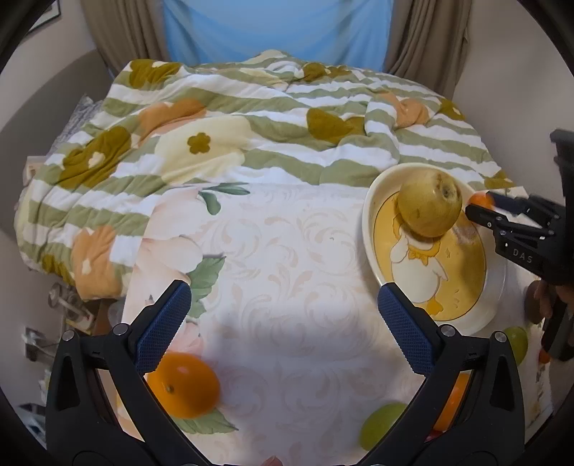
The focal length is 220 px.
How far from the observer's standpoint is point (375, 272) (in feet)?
0.534

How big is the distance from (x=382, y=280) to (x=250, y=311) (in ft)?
0.375

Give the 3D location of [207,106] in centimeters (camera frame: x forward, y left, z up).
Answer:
(64.5, 26.6, 38.2)

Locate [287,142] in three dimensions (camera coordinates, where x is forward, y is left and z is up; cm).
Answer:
(57.6, -0.3, 20.9)

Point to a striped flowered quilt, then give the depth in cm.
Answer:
(251,136), 56.3 cm

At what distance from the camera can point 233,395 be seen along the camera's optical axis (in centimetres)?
13.9

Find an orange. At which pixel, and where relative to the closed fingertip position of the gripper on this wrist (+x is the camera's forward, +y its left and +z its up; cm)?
(183, 385), offset (-2.2, 7.1, -8.1)

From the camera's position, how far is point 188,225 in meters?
0.227

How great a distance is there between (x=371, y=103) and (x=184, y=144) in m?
0.588

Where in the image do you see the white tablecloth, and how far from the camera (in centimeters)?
(287, 251), 21.1 centimeters

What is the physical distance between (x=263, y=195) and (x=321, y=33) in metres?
1.269

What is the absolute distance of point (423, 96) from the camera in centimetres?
74.8

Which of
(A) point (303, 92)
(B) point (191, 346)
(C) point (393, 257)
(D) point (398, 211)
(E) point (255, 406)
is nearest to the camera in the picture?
(E) point (255, 406)

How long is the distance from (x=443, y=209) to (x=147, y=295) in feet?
0.986

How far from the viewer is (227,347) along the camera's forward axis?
0.533ft

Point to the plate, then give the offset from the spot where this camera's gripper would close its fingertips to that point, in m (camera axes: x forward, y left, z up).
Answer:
(369, 222), offset (0.060, -0.076, 0.032)

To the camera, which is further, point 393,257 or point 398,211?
point 398,211

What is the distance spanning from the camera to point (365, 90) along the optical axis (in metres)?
0.714

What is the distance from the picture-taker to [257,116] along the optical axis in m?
0.576

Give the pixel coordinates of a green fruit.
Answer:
(382,424)

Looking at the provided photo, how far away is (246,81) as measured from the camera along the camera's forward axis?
661mm

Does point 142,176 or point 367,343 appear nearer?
point 367,343
